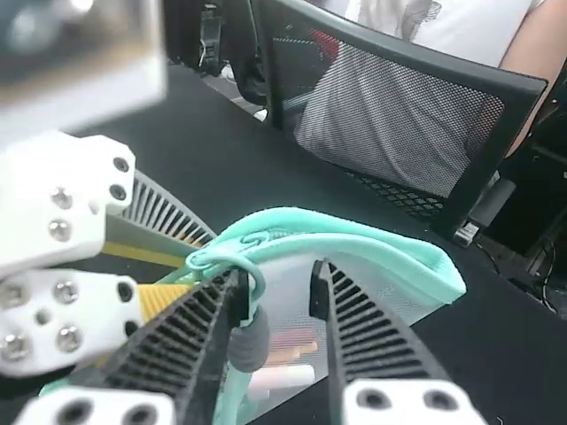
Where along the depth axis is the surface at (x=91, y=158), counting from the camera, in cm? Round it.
Estimated at 13 centimetres.
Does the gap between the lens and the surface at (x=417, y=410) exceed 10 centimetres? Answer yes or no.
No.
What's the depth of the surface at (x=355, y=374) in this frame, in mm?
I'd say 84 millimetres.
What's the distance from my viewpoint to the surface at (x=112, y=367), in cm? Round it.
Maybe 8 centimetres.
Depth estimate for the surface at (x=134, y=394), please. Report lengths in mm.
It's roughly 74 millimetres from the lens.
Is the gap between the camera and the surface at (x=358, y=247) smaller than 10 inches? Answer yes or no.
Yes.
